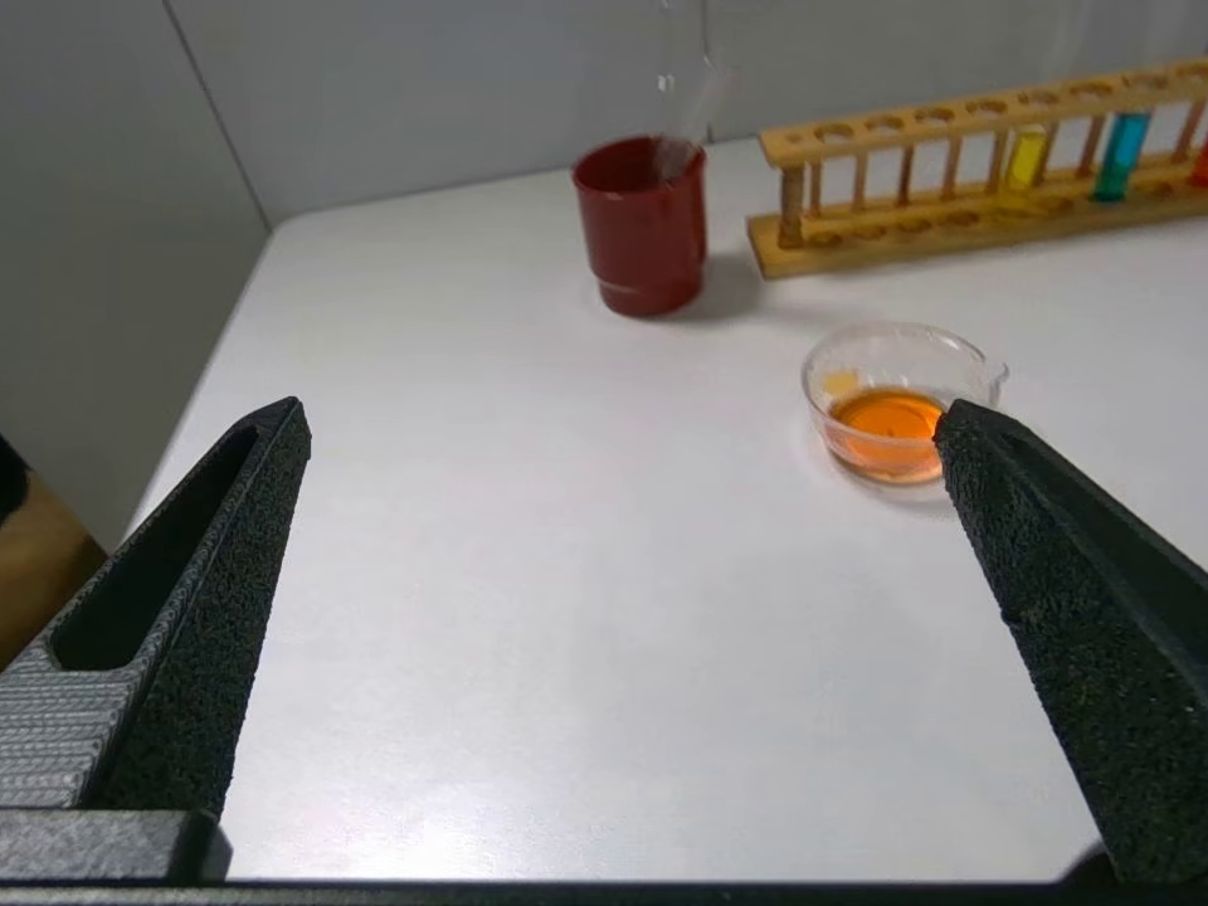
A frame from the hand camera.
What's the minimum gripper opening that fits around the dark red cup in millimetres? Roughly is fine.
=> 73 millimetres
Quick question, how long is the dark red cup in millimetres? Roughly is fine.
=> 113 millimetres
